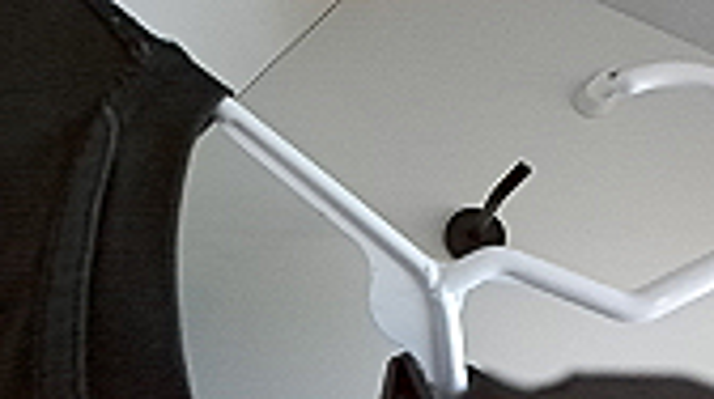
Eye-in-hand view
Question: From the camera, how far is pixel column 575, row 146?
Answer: Pixel column 575, row 146 has a depth from the camera of 27.5 centimeters.

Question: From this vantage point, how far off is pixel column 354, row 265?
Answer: Along the camera's viewing axis, pixel column 354, row 265 is 26.7 centimeters out.

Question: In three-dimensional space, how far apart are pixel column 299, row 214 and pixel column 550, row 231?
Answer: The actual distance between pixel column 299, row 214 and pixel column 550, row 231 is close to 17.5 centimeters.

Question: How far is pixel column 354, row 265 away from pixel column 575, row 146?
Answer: The real-world distance between pixel column 354, row 265 and pixel column 575, row 146 is approximately 18.1 centimeters.

